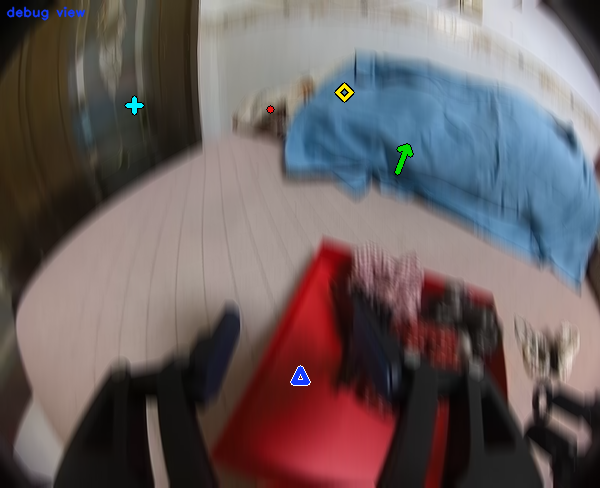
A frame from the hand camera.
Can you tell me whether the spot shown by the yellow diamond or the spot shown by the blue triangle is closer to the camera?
spot shown by the blue triangle
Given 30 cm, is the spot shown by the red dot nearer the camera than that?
no
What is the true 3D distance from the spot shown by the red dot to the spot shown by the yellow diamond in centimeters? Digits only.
21.2
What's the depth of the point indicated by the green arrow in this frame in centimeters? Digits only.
41.0
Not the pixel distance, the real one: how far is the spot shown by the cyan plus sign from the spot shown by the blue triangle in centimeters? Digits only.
95.7
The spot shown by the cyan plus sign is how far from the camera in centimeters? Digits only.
55.5
